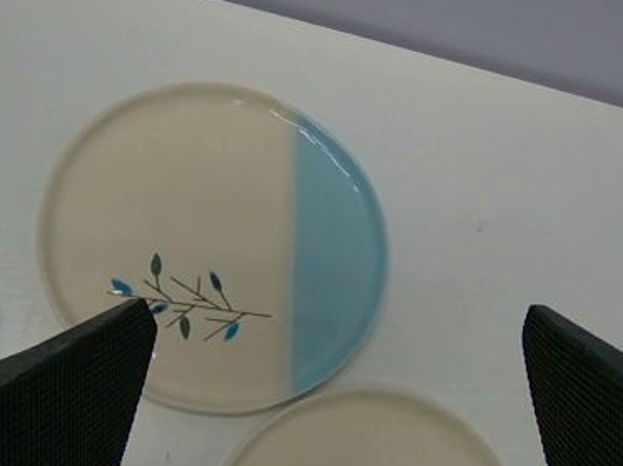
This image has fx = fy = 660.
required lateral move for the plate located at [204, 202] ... left
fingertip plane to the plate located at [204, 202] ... 19.0 cm
